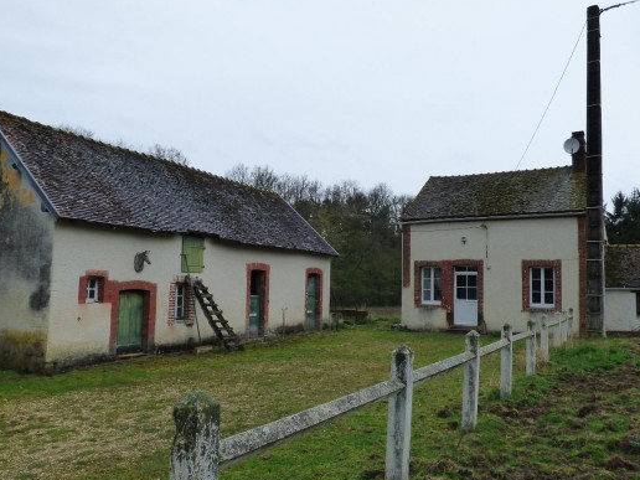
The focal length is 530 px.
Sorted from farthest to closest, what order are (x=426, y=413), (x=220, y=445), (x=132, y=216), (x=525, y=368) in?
(x=132, y=216) > (x=525, y=368) > (x=426, y=413) > (x=220, y=445)

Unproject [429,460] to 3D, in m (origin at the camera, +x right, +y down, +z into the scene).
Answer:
(0.99, 1.99, 4.71)

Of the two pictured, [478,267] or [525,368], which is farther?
[478,267]

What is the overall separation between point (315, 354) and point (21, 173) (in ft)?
26.8

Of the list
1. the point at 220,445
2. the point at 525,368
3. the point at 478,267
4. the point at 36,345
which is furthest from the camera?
the point at 478,267

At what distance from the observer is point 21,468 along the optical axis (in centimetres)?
539

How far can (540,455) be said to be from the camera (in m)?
4.87

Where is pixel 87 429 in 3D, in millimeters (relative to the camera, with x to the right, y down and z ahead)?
(-2968, 2427, 6819)

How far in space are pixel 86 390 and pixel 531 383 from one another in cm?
756

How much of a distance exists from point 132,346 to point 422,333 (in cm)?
1055

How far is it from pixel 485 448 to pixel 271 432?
3291 millimetres

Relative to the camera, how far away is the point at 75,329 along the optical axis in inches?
456

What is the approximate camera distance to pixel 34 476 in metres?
5.11

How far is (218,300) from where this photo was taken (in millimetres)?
15824

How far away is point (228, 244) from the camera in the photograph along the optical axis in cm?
1625

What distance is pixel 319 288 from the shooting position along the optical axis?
21116mm

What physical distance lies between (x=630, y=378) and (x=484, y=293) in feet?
34.5

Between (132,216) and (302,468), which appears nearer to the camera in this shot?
(302,468)

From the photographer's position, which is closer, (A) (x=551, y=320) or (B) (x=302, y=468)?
(B) (x=302, y=468)

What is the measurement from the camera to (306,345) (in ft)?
53.1

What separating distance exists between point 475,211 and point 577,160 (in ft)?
13.6

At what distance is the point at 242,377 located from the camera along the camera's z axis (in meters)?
10.6

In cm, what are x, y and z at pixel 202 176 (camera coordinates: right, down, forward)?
(-415, -224, 1893)
